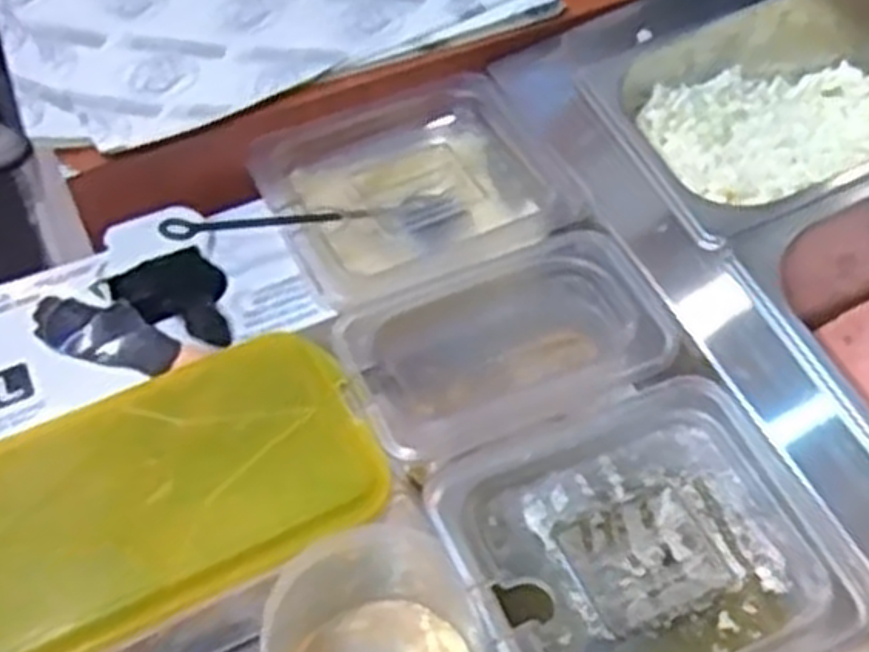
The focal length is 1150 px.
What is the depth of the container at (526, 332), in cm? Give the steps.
Opposite edges: (364, 399), (655, 290)
Physical size ≈ 17.6 cm
Apparent size = √((655 - 364)² + (399 - 290)²) = 311 px
Depth = focal length × physical size / apparent size = 1150 × 17.6 / 311 = 65.1 cm
